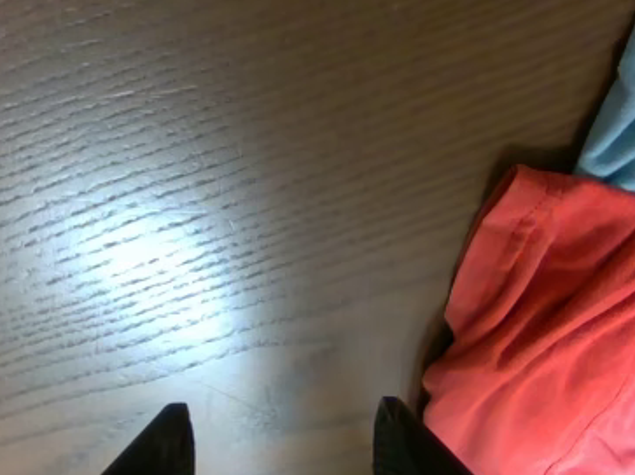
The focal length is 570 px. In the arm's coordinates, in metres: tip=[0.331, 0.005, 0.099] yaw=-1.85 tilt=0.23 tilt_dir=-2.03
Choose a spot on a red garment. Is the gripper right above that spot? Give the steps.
Red garment: pixel (613, 287)
Spot straight below the gripper: (206, 196)
Gap right in the picture ≈ 0.147 m
Gap up in the picture ≈ -0.038 m
Picture right, in the arm's axes = (cos(yaw), sin(yaw)) = (cos(-1.85), sin(-1.85)) = (-0.276, -0.961)
Picture up, in the arm's axes = (-sin(yaw), cos(yaw)) = (0.961, -0.276)
Move = gap right × picture right + gap up × picture up = 0.147 × (-0.276, -0.961) + (-0.038) × (0.961, -0.276) = (-0.077, -0.131) m
New position = tip + move = (0.331, 0.005) + (-0.077, -0.131) = (0.254, -0.126) m
Length of the move = √((-0.077)² + (-0.131)²) = 0.152 m
Lined up (within 0.02 m)? 0.152 ≥ 0.02, so no
